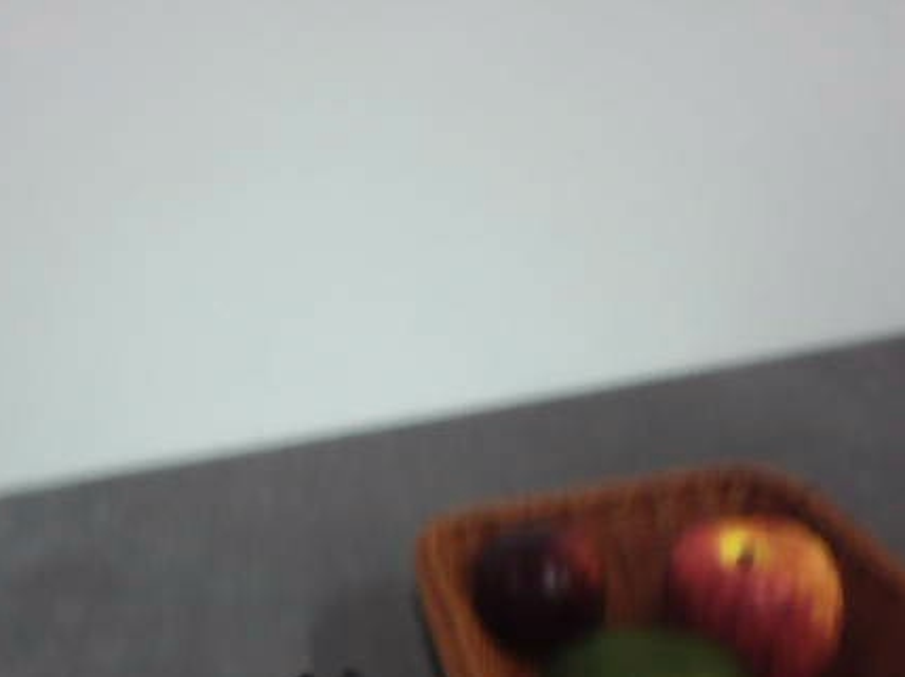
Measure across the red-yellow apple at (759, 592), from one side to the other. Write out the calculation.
Actual size: about 6.0 cm
Edges: (721, 640), (809, 532)
Apparent size = sqrt((809 - 721)^2 + (640 - 532)^2) = 139 px
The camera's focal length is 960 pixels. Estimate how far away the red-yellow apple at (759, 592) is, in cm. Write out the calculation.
Depth = focal length * actual size / apparent size = 960 * 6.0 / 139 = 41.4 cm
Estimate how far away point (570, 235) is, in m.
0.71
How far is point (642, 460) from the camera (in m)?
0.65
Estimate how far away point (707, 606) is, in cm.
39.0
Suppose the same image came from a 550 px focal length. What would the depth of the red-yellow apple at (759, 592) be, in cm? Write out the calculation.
Depth = focal length * actual size / apparent size = 550 * 6.0 / 139 = 23.7 cm
